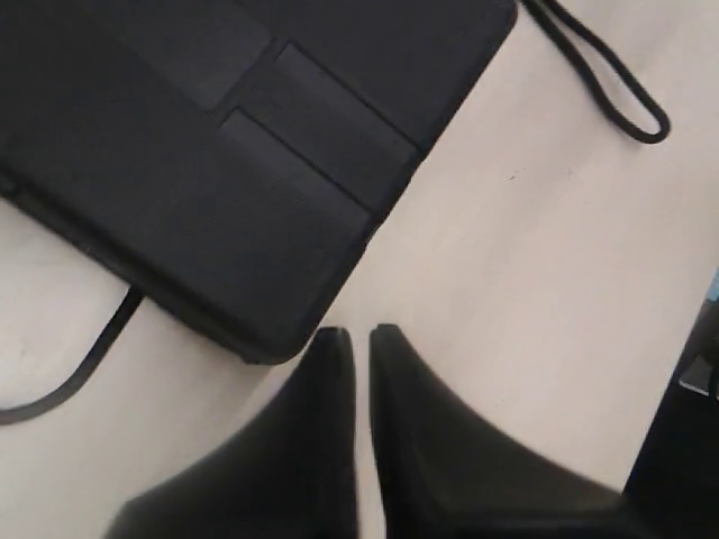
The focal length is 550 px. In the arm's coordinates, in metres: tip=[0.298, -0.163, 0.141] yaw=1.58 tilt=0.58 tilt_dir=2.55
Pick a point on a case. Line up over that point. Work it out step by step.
Case: pixel (225, 145)
Going straight down, the gripper lands at: (272, 354)
Error right in the image ≈ -0.019 m
Error up in the image ≈ 0.079 m
Image right, in the arm's axes = (cos(yaw), sin(yaw)) = (cos(1.58), sin(1.58)) = (-0.009, 1.000)
Image up, in the arm's axes = (-sin(yaw), cos(yaw)) = (-1.000, -0.009)
Move = error right × image right + error up × image up = -0.019 × (-0.009, 1.000) + 0.079 × (-1.000, -0.009) = (-0.079, -0.020) m
New position = tip + move = (0.298, -0.163) + (-0.079, -0.020) = (0.219, -0.183) m
Distance to move = √((-0.079)² + (-0.020)²) = 0.081 m
Already lined up (within 0.02 m)? 0.081 ≥ 0.02, so no
